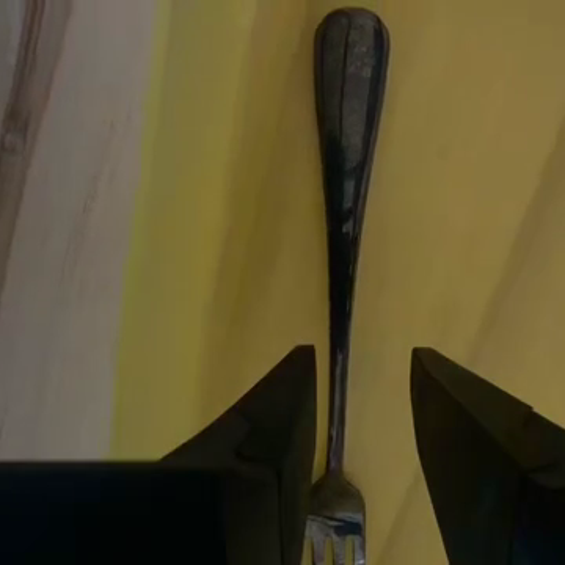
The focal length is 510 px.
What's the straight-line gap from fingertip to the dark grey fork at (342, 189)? My estimate: 5.6 cm.
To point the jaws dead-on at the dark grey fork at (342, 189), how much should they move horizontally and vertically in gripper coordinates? Move the gripper 0.7 cm to the left and 3.3 cm up.
